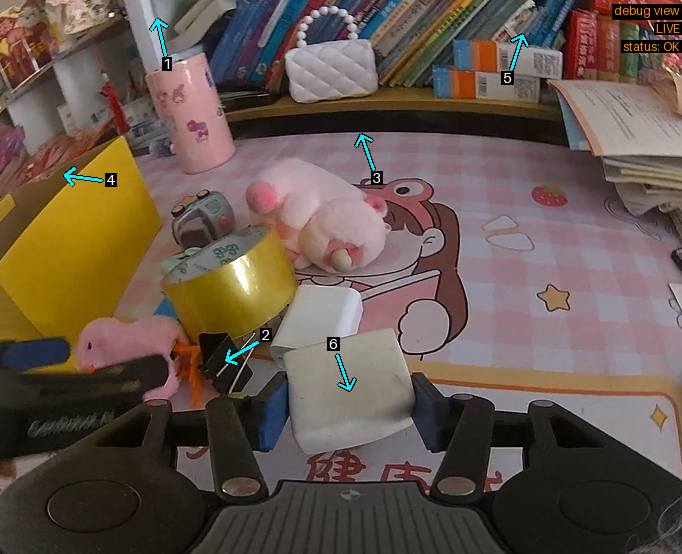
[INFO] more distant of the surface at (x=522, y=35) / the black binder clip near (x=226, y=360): surface at (x=522, y=35)
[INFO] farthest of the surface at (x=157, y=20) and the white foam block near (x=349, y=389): surface at (x=157, y=20)
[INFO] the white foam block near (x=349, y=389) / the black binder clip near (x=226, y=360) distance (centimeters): 9.4
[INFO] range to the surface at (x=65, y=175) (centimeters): 32.9
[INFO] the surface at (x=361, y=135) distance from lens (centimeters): 46.7
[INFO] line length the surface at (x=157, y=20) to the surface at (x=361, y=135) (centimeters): 42.1
